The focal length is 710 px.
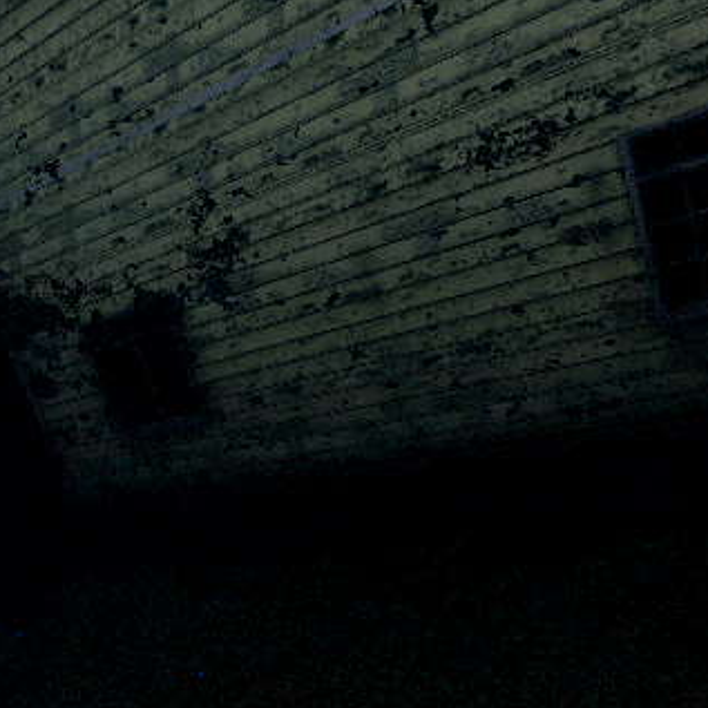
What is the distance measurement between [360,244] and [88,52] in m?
3.52

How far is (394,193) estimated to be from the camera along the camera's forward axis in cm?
678

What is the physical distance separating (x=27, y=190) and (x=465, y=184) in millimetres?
5030

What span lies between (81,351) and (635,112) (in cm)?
624

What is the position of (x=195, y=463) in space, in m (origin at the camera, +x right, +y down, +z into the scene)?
(-1.94, 1.33, 8.42)

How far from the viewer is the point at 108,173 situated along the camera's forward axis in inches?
304

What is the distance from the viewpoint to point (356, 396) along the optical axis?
24.5ft

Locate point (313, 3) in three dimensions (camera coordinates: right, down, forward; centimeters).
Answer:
(-40, -302, 655)

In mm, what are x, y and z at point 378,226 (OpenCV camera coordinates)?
(184, -1164, 6910)

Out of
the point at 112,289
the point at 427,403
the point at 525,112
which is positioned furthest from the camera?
the point at 112,289

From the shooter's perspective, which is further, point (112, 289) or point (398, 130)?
point (112, 289)

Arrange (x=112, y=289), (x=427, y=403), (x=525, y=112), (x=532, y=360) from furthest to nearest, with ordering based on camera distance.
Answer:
(x=112, y=289)
(x=427, y=403)
(x=532, y=360)
(x=525, y=112)

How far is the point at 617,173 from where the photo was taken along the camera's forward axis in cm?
618

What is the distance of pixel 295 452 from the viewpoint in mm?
7887

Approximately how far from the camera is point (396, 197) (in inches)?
267

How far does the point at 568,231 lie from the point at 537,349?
1041 millimetres

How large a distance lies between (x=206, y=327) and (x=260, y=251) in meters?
1.11

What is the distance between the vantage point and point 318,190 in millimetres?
6985

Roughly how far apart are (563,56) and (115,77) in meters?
4.29

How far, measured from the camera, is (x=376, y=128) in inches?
263

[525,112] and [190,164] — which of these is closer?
[525,112]

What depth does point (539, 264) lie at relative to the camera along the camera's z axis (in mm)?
6539
